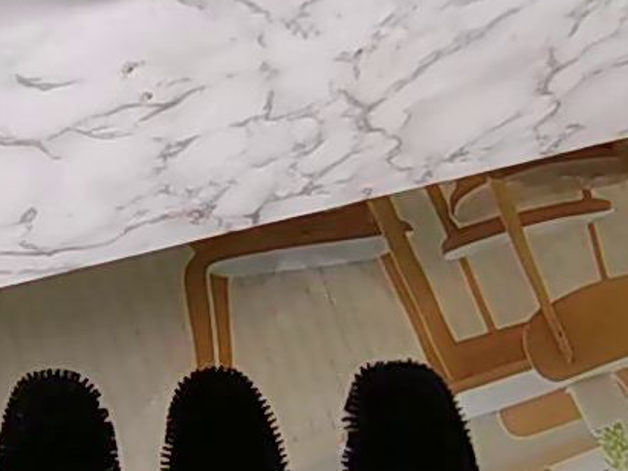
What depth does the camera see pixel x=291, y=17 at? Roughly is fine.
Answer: The camera sees pixel x=291, y=17 at a depth of 8 inches.
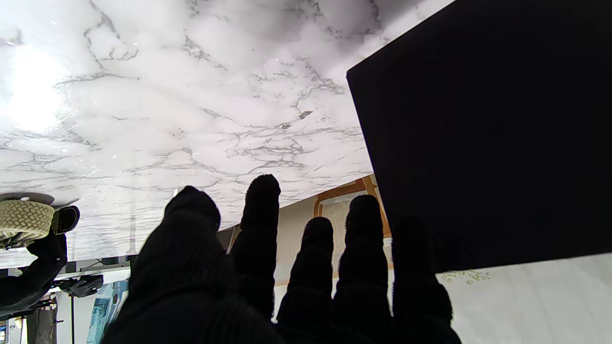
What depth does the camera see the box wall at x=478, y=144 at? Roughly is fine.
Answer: The camera sees the box wall at x=478, y=144 at a depth of 5 inches.
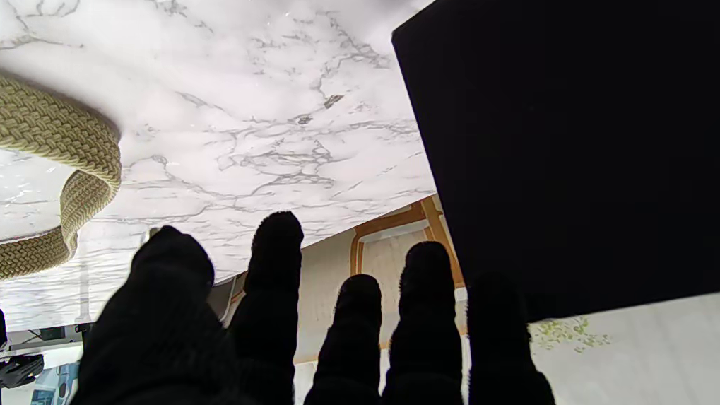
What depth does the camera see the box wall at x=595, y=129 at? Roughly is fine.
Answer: The camera sees the box wall at x=595, y=129 at a depth of 6 inches.
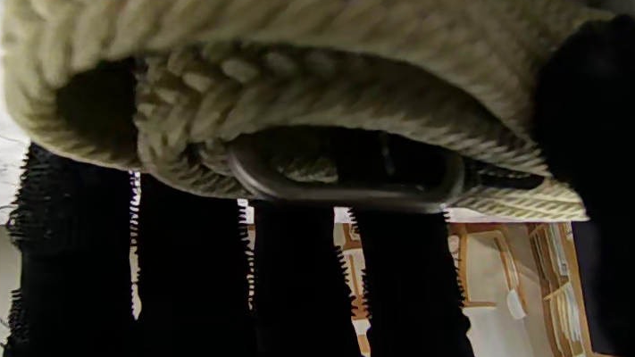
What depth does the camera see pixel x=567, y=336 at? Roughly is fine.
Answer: The camera sees pixel x=567, y=336 at a depth of 36 inches.
